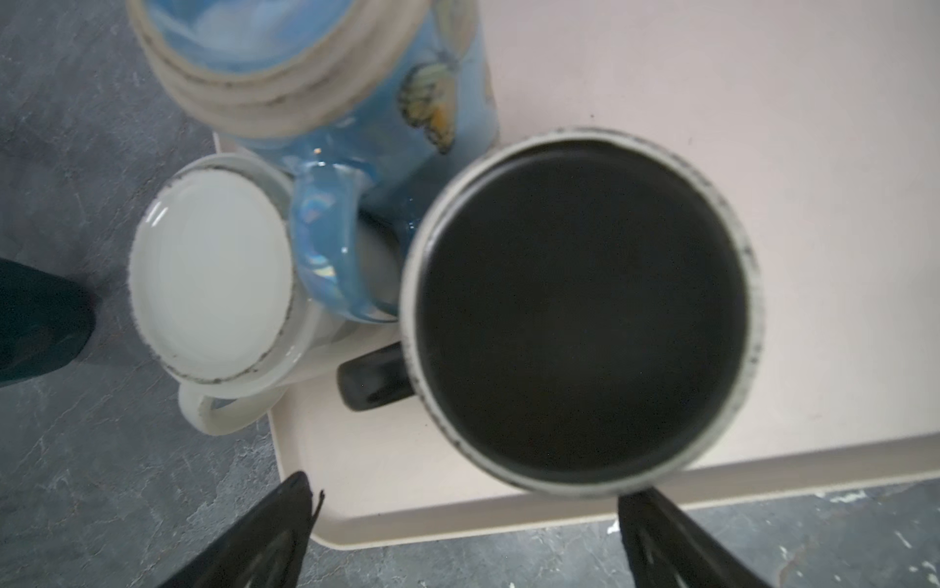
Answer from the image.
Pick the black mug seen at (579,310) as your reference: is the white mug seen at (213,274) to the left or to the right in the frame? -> left
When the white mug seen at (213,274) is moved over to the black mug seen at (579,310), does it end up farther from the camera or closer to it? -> closer
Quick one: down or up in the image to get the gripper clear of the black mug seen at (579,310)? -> down
